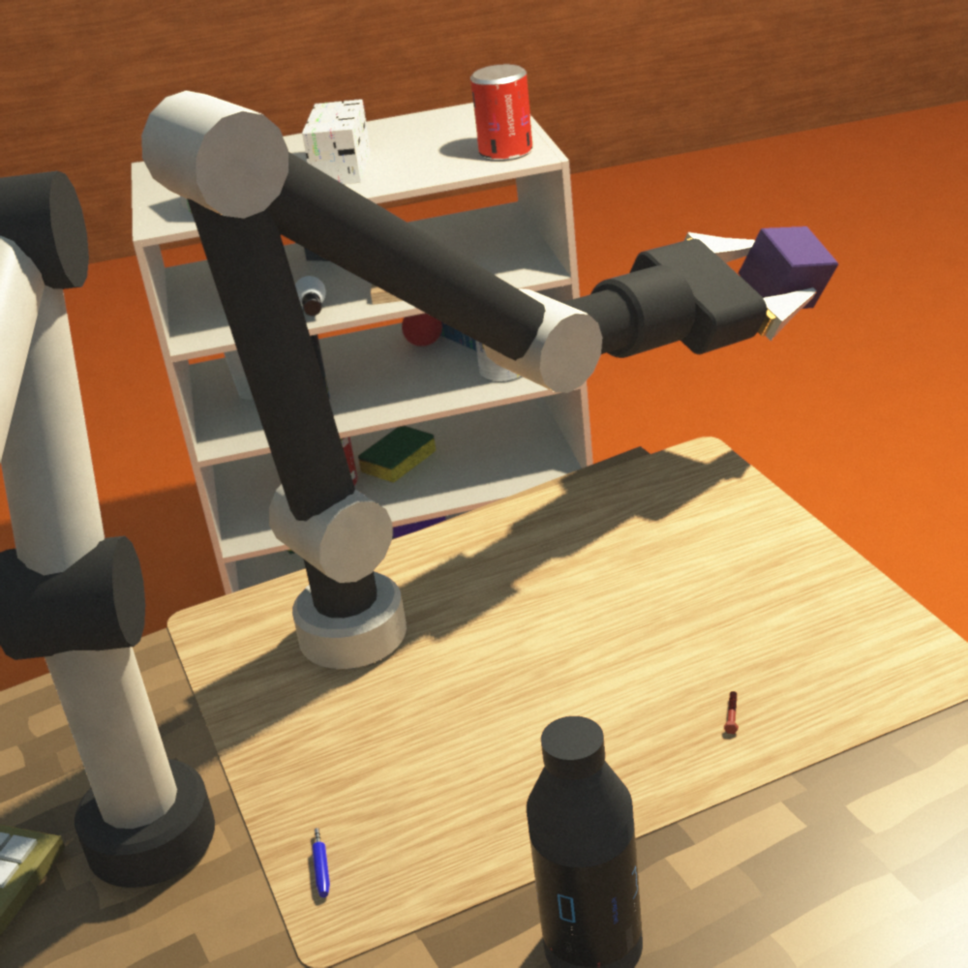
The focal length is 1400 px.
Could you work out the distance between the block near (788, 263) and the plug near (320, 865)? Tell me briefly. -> Around 59.9 centimetres, point to point.
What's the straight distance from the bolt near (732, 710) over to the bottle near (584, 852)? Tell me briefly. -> I'd say 23.1 centimetres.
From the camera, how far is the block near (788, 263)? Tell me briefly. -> Depth: 110.5 centimetres.
